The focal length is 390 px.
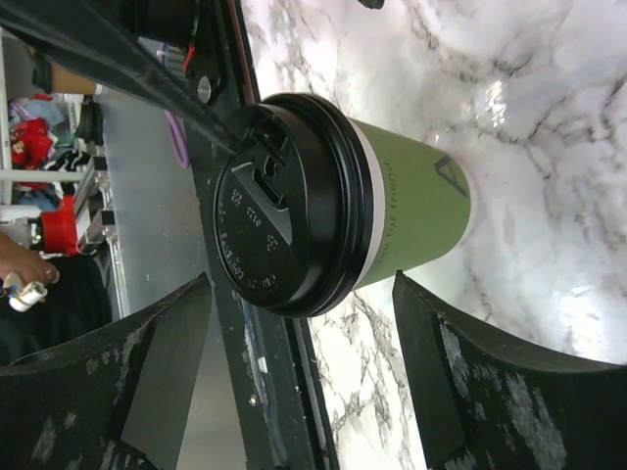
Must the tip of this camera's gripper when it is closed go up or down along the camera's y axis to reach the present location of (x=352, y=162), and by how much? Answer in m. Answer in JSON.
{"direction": "up", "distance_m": 0.044}

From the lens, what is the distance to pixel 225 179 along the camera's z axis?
0.167 m

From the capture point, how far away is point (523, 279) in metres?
0.195

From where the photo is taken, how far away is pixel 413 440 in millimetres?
253

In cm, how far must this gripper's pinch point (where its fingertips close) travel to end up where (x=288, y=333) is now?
22.0

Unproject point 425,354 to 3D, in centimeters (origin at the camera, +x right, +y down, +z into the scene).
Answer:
(3.1, 3.3, 10.7)

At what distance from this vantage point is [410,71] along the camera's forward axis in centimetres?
23.5

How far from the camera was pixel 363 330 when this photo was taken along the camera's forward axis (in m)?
0.281

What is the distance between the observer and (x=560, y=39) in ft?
0.573

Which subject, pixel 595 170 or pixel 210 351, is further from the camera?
pixel 210 351

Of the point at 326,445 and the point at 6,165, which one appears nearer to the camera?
the point at 326,445

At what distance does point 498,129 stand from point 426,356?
143 mm

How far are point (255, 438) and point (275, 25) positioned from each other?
405 mm

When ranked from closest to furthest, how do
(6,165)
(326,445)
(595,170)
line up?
(595,170)
(326,445)
(6,165)

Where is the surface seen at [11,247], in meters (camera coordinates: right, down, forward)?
(-0.666, 0.022, 0.830)

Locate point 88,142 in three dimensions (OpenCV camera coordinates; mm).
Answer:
(-478, -199, 800)

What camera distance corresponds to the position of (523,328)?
19.6cm

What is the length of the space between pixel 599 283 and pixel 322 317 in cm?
19.4

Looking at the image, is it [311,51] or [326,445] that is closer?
[311,51]

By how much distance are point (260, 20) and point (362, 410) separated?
1.137 ft

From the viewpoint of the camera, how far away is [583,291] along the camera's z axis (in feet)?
0.574

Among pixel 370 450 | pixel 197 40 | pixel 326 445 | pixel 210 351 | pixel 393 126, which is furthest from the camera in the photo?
pixel 210 351

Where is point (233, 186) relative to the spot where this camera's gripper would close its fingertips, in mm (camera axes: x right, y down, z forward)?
(-29, -41, 13)

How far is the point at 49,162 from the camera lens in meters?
1.798

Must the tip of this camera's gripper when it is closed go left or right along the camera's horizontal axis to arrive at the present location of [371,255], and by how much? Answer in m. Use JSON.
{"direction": "right", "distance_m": 0.025}

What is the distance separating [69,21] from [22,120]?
221.2 cm
